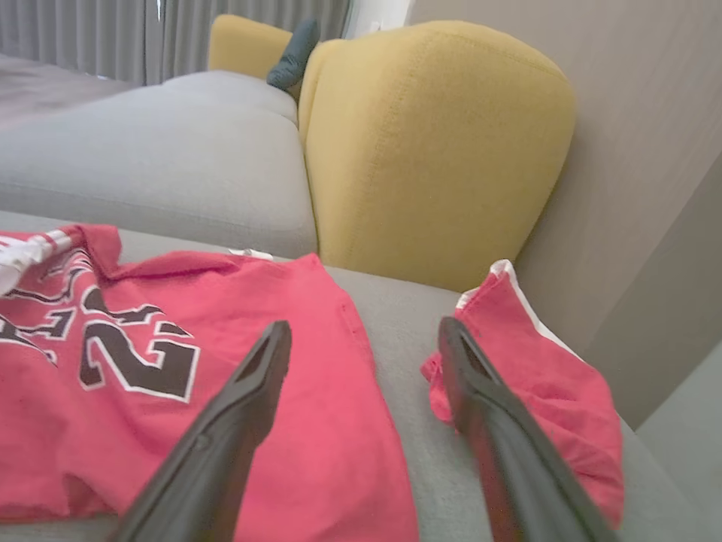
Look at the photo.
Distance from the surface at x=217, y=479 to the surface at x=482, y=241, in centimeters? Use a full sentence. In the real scene, the surface at x=482, y=241 and the surface at x=217, y=479 are separated by 56.6 centimetres, point to point.
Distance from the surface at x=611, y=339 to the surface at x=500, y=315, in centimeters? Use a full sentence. In the real scene, the surface at x=500, y=315 and the surface at x=611, y=339 are separated by 29.8 centimetres, point to point.
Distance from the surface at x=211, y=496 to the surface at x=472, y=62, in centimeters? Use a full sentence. In the real scene, the surface at x=472, y=62 and the surface at x=211, y=496 are separated by 53.8 centimetres, point to point.
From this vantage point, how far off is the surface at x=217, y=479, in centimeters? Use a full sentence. In camera coordinates, the surface at x=217, y=479 has a depth of 6.3 centimetres.
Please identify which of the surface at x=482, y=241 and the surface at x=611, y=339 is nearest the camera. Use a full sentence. Out of the surface at x=482, y=241 and the surface at x=611, y=339, closest to the camera is the surface at x=611, y=339.
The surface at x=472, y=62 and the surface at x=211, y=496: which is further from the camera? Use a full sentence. Given the surface at x=472, y=62 and the surface at x=211, y=496, the farther one from the lens is the surface at x=472, y=62.
